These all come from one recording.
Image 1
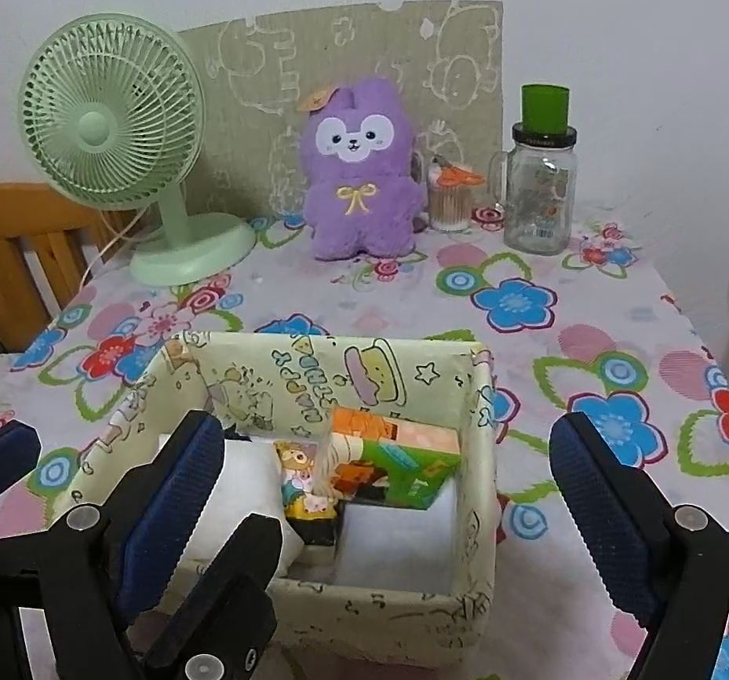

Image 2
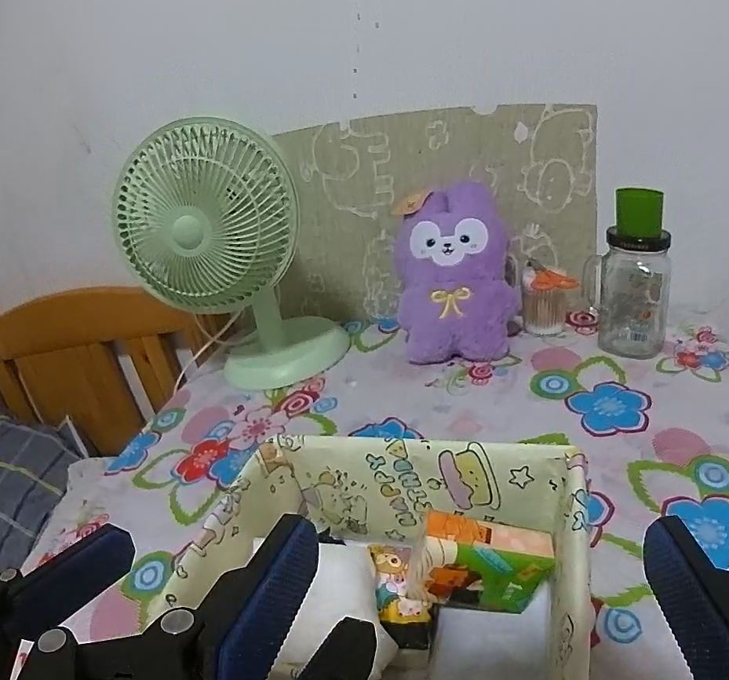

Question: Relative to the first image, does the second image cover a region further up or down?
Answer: up

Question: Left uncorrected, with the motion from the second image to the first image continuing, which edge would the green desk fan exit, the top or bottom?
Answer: top

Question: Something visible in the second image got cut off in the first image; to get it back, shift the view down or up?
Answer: up

